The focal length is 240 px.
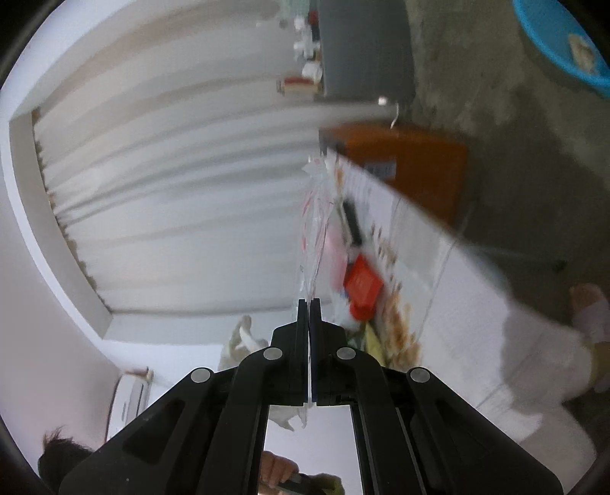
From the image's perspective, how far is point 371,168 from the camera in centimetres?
58.2

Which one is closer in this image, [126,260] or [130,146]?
[130,146]

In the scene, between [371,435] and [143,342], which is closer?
[371,435]

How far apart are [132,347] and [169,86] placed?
198.2 centimetres

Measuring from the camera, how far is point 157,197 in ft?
3.567

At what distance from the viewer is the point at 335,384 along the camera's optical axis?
0.233 ft

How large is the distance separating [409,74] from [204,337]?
1967mm

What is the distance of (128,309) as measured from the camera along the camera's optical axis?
5.118 ft

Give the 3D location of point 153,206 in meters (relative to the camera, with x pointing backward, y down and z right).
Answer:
(-1.109, -0.262, -0.898)

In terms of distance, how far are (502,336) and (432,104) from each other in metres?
0.878

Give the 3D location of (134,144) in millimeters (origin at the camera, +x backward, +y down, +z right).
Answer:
(-908, -590, -959)

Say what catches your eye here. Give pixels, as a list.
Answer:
- blue basin [564, 42]
- white tissue [240, 343]

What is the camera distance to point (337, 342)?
90 mm

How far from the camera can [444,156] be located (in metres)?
0.570

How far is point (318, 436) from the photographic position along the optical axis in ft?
4.215

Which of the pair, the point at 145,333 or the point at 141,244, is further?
the point at 145,333

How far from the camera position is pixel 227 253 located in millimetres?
1344

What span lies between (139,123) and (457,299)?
143.5cm
